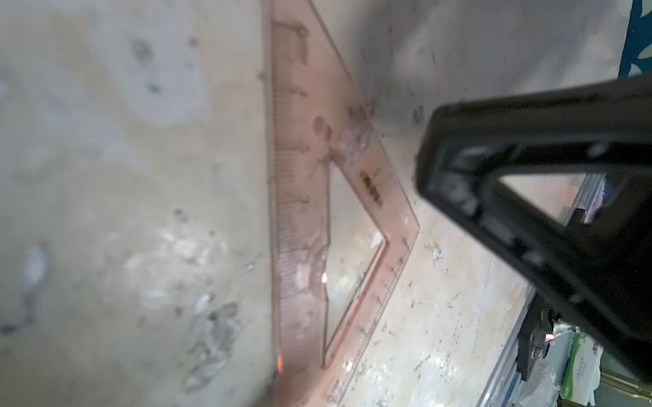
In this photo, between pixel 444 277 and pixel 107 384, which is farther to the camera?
pixel 444 277

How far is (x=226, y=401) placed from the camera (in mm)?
71

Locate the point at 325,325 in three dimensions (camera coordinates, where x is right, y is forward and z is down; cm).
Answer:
(0.0, 8.8, 2.8)

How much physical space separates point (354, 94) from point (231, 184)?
33 mm

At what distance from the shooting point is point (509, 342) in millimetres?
271

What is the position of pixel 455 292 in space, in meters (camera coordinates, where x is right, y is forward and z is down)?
(0.056, 0.153, 0.036)

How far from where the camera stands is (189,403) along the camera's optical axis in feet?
0.214

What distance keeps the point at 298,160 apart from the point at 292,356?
4.0cm

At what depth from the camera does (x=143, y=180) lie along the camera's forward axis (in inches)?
2.19

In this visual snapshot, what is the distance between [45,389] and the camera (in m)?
0.051

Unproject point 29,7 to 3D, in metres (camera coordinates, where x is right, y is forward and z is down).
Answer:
(-0.030, 0.046, -0.019)

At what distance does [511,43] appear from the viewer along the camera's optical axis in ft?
0.476

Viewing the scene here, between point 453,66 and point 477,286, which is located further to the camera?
point 477,286

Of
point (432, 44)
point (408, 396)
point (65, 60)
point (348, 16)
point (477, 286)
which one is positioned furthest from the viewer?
point (477, 286)

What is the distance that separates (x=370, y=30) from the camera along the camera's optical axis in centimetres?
8.2

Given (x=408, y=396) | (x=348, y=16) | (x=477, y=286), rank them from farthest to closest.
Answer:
1. (x=477, y=286)
2. (x=408, y=396)
3. (x=348, y=16)

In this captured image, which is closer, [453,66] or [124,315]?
[124,315]

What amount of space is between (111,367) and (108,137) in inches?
1.18

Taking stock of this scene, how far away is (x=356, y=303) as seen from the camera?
0.097 m

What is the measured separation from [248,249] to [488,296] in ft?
0.550

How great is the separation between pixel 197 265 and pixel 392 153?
5.4 cm

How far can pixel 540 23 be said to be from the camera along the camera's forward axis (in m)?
0.166

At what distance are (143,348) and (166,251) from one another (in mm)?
14
